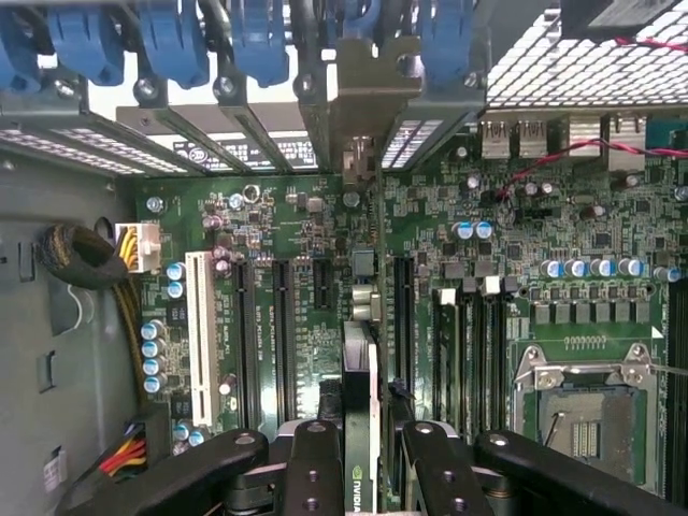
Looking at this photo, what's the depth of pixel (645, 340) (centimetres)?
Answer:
Close to 21.9 cm.
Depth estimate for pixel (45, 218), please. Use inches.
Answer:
It's 6.3 in away.
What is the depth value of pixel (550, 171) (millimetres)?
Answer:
It's 213 mm away.
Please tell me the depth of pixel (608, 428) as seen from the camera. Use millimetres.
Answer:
221 mm.
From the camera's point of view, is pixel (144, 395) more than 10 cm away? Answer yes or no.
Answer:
yes
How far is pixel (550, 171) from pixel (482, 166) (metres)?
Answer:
Straight line: 0.036 m.
